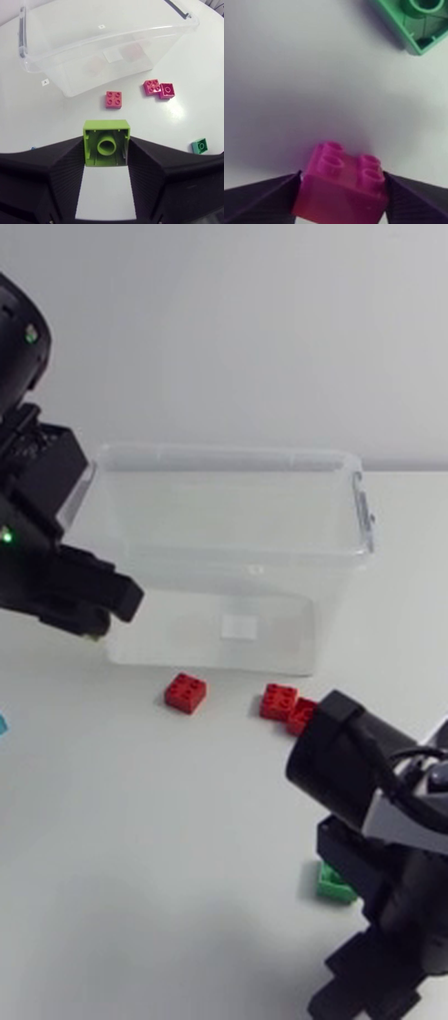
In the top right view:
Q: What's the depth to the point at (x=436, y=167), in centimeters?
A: 12.0 cm
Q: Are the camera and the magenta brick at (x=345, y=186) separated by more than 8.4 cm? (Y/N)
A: Y
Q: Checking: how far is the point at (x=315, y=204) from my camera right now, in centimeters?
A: 11.7 cm
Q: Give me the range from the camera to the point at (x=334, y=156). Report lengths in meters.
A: 0.120 m
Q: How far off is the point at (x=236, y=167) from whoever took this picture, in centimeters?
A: 12.7 cm
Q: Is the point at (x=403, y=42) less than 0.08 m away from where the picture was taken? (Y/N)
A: N
